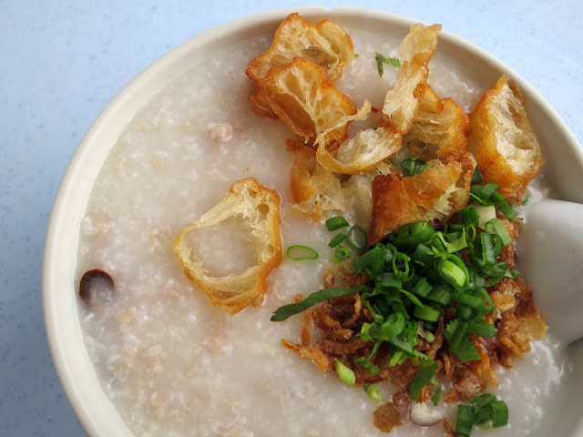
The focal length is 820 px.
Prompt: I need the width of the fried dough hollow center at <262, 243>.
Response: The real-world width of the fried dough hollow center at <262, 243> is close to 28 millimetres.

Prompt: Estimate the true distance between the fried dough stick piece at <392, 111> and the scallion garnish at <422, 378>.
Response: The distance from the fried dough stick piece at <392, 111> to the scallion garnish at <422, 378> is 74 millimetres.

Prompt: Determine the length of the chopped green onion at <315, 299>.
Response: The actual length of the chopped green onion at <315, 299> is close to 28 millimetres.

